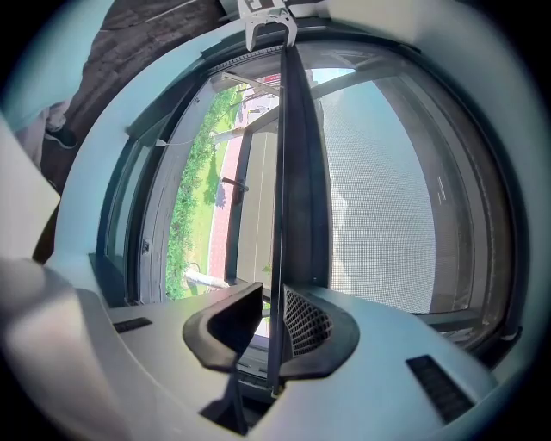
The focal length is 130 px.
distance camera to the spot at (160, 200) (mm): 272
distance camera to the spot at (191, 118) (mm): 327
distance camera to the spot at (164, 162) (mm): 264
